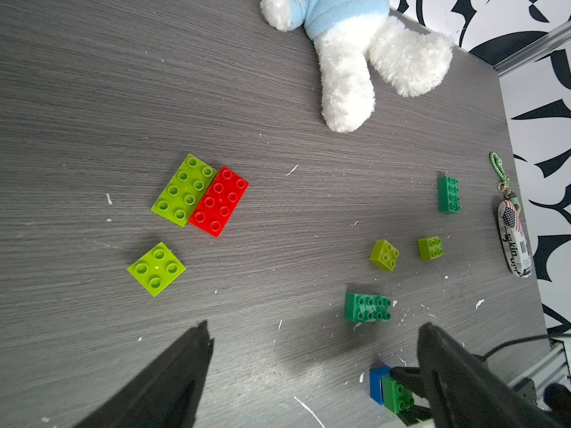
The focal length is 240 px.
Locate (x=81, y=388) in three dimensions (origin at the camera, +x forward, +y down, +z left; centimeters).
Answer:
(21.0, 12.8, 15.7)

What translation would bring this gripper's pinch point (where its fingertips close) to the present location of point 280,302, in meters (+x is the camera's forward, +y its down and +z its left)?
(0.184, 0.048, 0.014)

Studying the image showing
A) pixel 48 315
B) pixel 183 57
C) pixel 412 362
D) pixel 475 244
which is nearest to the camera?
pixel 48 315

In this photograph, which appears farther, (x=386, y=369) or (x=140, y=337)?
(x=386, y=369)

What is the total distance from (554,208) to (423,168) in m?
0.490

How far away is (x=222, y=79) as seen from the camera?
287 millimetres

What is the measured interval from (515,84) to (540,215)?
364mm

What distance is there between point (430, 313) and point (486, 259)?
0.711ft

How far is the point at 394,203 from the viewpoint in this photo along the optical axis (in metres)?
0.377

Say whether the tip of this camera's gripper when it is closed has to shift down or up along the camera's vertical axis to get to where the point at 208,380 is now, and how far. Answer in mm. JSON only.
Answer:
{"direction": "down", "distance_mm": 101}

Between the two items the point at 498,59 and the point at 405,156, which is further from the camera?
the point at 498,59

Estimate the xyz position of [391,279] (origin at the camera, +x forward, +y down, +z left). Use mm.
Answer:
(352, 93, -163)

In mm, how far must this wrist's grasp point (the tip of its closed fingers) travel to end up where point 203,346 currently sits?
42

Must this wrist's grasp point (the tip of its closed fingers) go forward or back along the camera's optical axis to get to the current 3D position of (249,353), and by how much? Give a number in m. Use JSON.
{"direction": "forward", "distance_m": 0.164}

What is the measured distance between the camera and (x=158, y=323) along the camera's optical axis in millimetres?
234

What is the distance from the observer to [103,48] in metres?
0.245

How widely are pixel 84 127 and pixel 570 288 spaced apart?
1.008m

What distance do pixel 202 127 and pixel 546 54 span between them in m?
0.899

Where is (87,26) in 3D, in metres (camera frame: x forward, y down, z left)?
(0.242, -0.166, 0.186)

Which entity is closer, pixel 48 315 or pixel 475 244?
pixel 48 315

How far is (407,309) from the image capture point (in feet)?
1.172

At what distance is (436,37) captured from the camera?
270 mm

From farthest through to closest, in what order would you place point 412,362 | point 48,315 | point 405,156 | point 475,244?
point 475,244 > point 405,156 > point 412,362 > point 48,315

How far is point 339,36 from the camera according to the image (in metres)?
0.298

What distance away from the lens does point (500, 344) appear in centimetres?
44.9

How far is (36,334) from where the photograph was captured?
204 mm

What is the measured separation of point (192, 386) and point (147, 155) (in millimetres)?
215
